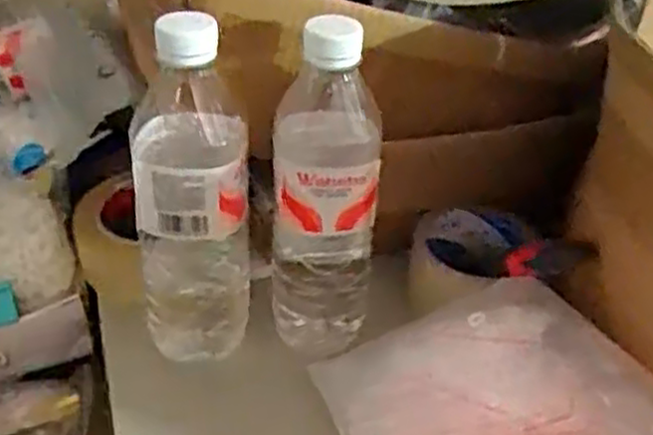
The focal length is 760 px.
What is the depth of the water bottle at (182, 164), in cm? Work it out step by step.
Endpoints: (186, 9), (193, 361)
True size ≈ 21.3 cm
Size in the image = √((193 − 186)² + (361 − 9)²) = 352 px
Depth = focal length × true size / size in the image = 760 × 21.3 / 352 = 46.0 cm
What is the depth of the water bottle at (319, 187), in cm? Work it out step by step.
Endpoints: (326, 15), (326, 357)
True size ≈ 21.5 cm
Size in the image = 357 − 15 = 342 px
Depth = focal length × true size / size in the image = 760 × 21.5 / 342 = 47.8 cm
